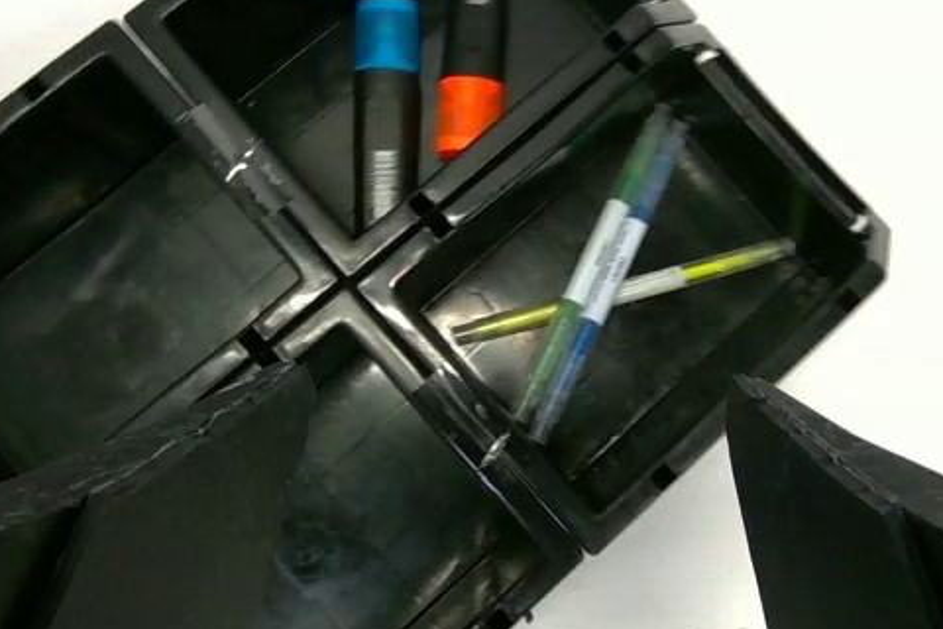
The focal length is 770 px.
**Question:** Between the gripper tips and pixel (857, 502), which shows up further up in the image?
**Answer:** The gripper tips

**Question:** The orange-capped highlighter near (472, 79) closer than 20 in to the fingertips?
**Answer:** Yes

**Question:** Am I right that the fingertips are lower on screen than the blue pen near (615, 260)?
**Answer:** Yes

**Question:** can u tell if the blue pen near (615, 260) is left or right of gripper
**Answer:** right

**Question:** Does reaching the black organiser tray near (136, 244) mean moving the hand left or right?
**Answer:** left

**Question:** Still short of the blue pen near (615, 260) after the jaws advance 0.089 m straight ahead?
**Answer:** Yes

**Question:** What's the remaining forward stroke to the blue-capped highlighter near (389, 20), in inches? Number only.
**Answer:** 8.5

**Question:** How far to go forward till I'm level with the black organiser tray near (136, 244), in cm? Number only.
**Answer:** 14.0

